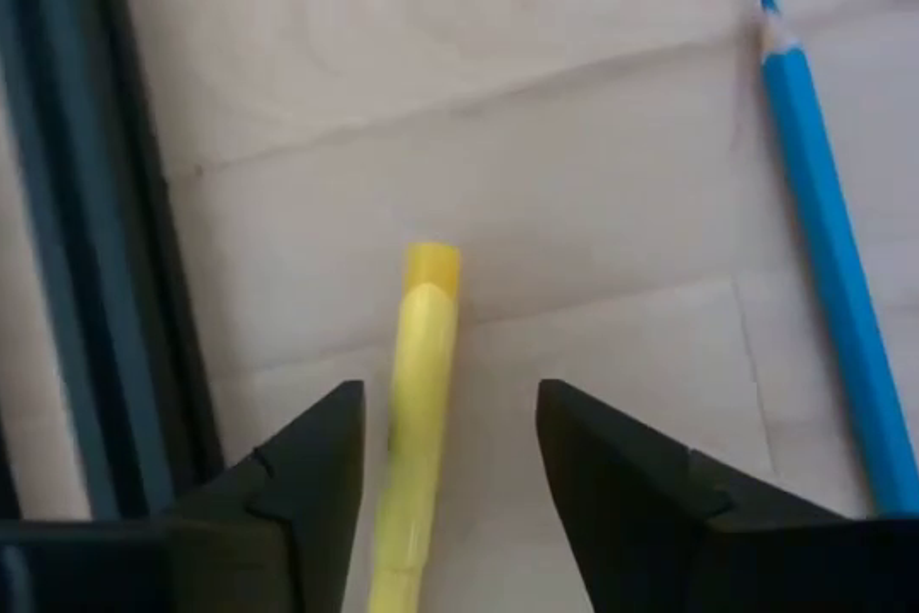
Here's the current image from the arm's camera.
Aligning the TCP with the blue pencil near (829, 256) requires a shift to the right.
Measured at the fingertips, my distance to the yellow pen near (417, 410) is 0.010m.
